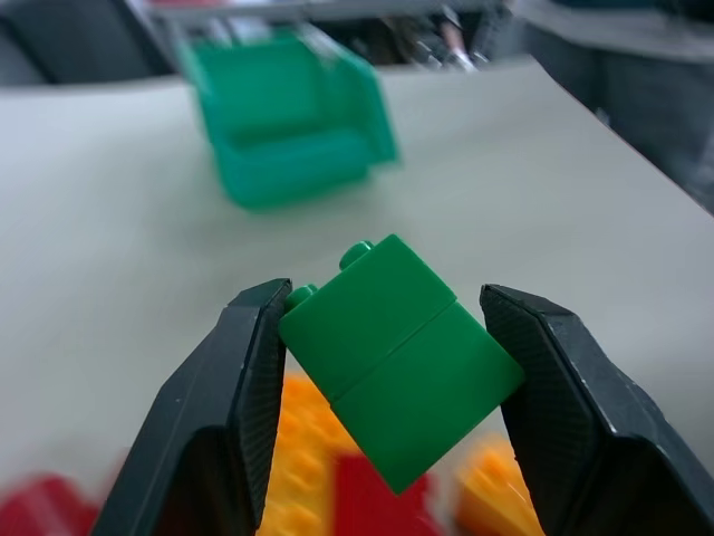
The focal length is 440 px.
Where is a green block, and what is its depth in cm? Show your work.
Position in the image: (409, 373)
Edge pixels: (327, 284), (462, 435)
Apparent span = √((462 - 327)² + (435 - 284)²) = 203 px
Actual span ≈ 3.9 cm
Distance from the camera = focal length × actual span / apparent span = 440 × 3.9 / 203 = 8.5 cm
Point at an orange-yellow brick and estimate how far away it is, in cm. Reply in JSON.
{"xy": [310, 501], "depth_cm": 13.3}
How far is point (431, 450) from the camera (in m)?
0.08
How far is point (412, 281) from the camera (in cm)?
8.8
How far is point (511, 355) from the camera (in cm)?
8.6
